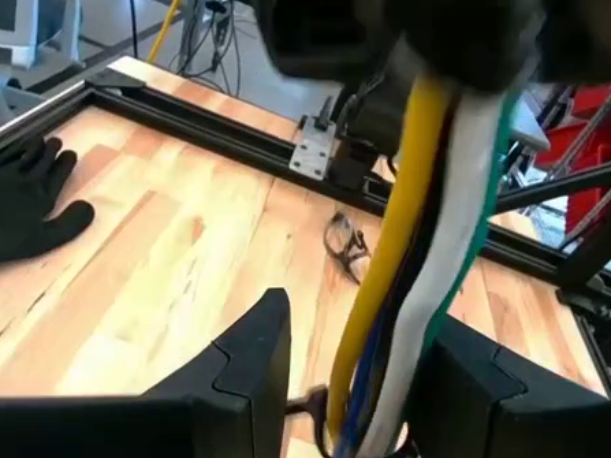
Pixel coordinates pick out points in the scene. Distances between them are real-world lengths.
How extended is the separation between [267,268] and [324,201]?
17.1cm

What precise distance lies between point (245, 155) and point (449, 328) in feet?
1.82

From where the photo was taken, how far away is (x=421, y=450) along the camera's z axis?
84 millimetres

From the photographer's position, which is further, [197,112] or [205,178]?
[197,112]

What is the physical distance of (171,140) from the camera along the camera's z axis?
0.60 metres

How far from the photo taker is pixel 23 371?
0.31 metres

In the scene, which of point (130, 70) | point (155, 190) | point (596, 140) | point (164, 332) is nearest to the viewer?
point (164, 332)

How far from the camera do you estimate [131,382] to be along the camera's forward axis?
33.6cm

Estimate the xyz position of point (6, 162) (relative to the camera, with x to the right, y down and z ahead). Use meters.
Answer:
(-0.302, -0.068, 0.443)

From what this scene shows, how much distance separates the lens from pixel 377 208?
2.049 ft

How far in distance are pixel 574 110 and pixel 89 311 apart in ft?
8.24

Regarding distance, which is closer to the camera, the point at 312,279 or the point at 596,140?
the point at 312,279

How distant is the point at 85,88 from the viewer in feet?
1.94

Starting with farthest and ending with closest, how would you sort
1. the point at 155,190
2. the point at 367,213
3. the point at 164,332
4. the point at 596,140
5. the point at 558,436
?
the point at 596,140 → the point at 367,213 → the point at 155,190 → the point at 164,332 → the point at 558,436

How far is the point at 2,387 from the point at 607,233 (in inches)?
27.02

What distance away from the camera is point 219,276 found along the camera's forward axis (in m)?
0.45

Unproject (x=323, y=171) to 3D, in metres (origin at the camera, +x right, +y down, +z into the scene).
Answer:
(0.025, -0.081, 0.630)

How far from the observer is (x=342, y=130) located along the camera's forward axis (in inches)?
22.30

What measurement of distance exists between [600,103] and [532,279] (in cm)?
185.4

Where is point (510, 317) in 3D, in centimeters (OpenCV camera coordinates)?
(25.9, 11.2, 55.6)

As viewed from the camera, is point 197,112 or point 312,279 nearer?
point 312,279

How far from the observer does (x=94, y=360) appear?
0.34 metres
